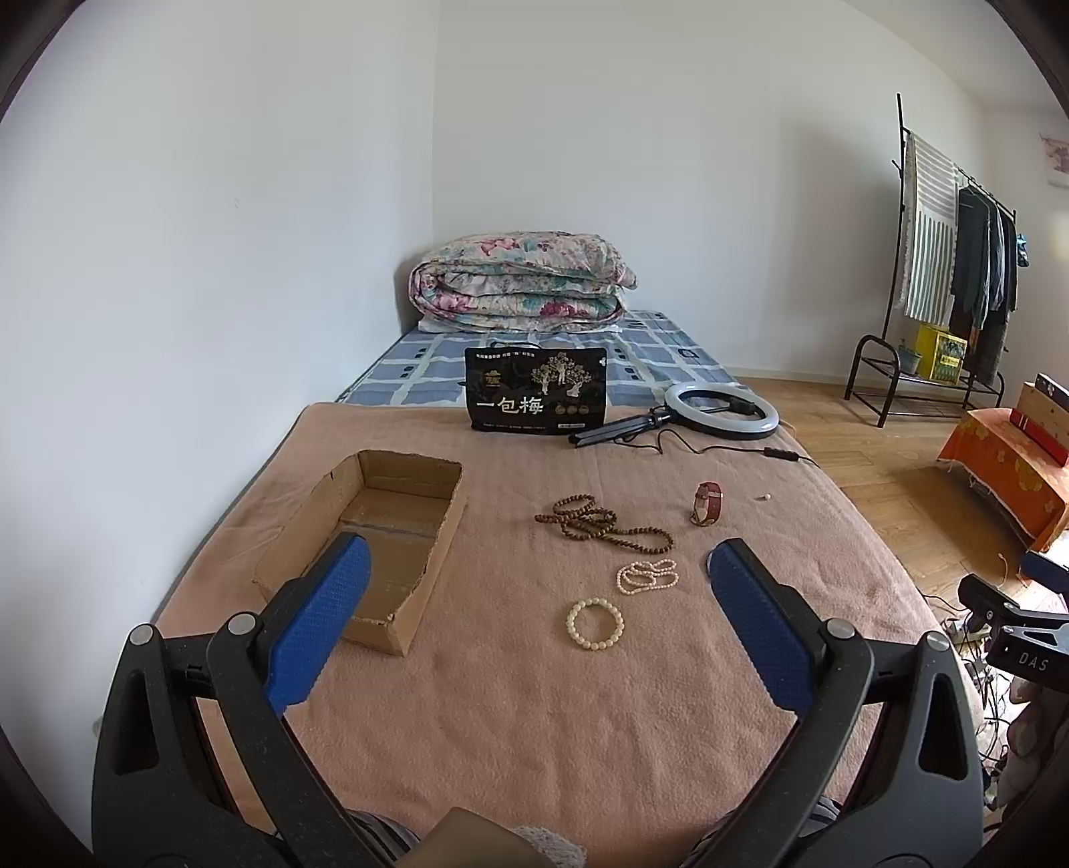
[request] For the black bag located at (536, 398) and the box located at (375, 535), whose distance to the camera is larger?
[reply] The black bag lies farther out.
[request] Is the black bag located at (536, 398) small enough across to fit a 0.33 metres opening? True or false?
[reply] True
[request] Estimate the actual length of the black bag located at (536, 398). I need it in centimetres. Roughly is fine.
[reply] I make the black bag located at (536, 398) about 24 centimetres.
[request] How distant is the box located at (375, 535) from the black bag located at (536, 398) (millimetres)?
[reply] 347 millimetres
